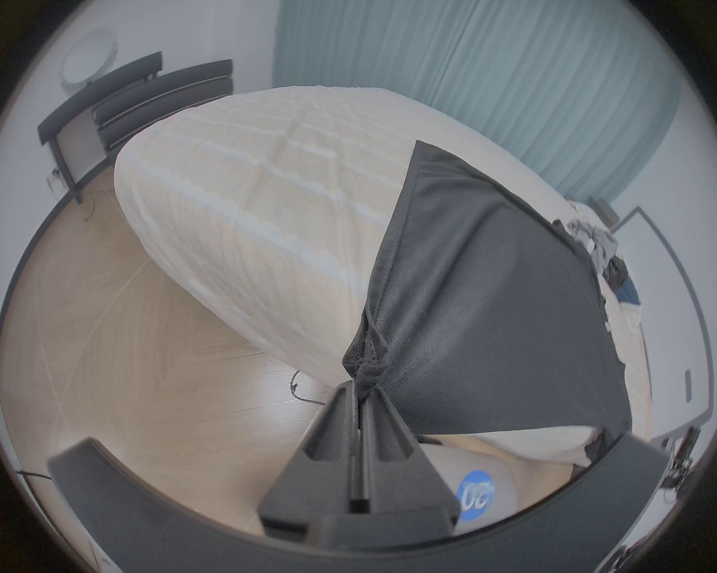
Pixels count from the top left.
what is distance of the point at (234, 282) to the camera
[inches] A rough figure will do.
Roughly 7 inches.
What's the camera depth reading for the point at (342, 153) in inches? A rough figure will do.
Approximately 10 inches.
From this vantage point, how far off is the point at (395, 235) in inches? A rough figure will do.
It's roughly 7 inches from the lens.
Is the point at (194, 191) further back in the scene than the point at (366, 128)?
no
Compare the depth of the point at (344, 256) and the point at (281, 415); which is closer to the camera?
That's the point at (344, 256).
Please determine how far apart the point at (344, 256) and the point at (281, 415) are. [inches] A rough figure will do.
~18 inches
